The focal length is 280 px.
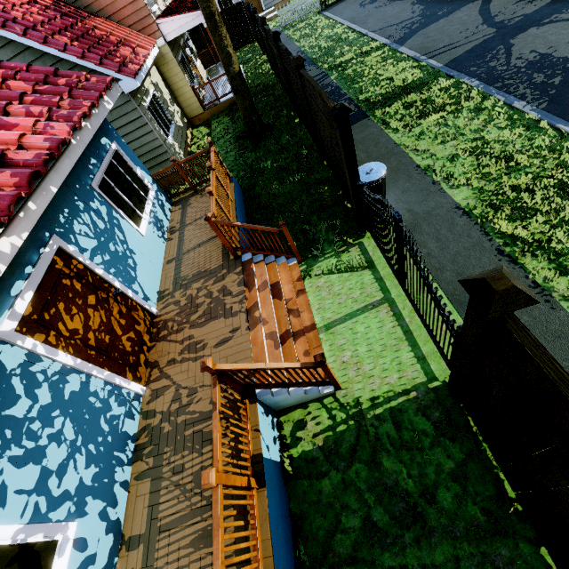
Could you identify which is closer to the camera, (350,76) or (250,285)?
(250,285)

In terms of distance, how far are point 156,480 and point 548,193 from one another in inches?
316

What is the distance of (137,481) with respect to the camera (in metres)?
3.91

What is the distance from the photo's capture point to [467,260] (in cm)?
505

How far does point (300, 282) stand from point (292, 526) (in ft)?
12.5

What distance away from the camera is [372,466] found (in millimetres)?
3650

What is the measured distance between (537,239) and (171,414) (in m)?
6.62

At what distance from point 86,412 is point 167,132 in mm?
10492

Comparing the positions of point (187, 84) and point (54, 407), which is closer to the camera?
point (54, 407)

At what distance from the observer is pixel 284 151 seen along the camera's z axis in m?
9.33

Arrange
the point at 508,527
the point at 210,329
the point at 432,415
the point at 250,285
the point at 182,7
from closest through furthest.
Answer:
1. the point at 508,527
2. the point at 432,415
3. the point at 210,329
4. the point at 250,285
5. the point at 182,7

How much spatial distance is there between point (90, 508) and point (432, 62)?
14450mm

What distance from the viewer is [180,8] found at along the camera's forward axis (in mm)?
12602

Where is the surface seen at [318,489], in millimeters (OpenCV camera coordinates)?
(456, 2731, 3791)

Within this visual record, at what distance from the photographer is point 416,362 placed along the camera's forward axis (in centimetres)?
434

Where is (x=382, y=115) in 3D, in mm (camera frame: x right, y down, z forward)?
(3070, -5293, 8891)

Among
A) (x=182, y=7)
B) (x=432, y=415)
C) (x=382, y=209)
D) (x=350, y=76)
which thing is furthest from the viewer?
(x=182, y=7)

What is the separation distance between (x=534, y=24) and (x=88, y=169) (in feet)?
44.7

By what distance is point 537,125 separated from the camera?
6512 millimetres

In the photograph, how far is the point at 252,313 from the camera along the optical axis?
4.97 meters

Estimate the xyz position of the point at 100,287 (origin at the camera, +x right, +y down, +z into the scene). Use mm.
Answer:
(-3053, 52, 4730)

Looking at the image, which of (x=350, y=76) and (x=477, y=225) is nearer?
(x=477, y=225)

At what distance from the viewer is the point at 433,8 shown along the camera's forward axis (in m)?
12.8
